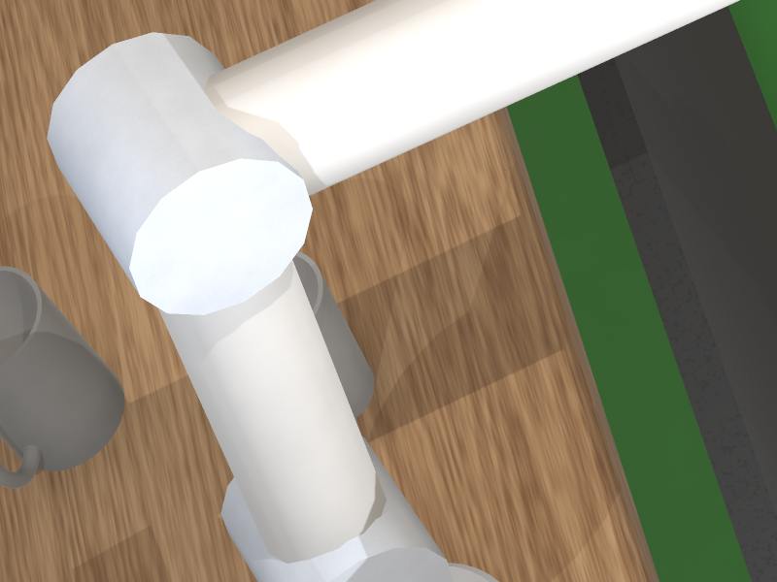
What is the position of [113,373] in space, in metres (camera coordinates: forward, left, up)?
(1.944, 0.166, -0.050)

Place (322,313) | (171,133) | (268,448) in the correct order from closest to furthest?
(171,133)
(268,448)
(322,313)

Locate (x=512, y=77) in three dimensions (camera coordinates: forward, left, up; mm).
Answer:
(1381, -53, 92)

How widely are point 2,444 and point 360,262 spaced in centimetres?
24.7

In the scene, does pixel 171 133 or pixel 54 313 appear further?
pixel 54 313

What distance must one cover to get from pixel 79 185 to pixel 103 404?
0.53 metres

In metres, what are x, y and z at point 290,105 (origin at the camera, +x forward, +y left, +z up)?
(1.375, 0.042, 0.079)

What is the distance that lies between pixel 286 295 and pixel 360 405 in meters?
0.42

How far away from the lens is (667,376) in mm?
2894

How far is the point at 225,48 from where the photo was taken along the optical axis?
6.789 ft

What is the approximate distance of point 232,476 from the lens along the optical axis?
6.174 feet

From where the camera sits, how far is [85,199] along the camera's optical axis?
1.40 m

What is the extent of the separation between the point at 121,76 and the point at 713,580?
146.5 centimetres

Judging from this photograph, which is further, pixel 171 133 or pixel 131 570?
pixel 131 570

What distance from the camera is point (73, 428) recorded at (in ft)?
6.25

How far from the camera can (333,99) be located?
1374mm

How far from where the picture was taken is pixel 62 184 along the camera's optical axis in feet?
6.76

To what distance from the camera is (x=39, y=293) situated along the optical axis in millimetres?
1865

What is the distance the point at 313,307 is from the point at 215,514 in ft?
0.44

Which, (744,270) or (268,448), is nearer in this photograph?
(268,448)

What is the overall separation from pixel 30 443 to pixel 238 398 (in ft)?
1.48

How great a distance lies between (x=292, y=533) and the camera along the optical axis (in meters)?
1.57

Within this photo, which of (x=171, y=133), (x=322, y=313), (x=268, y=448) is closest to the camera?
(x=171, y=133)
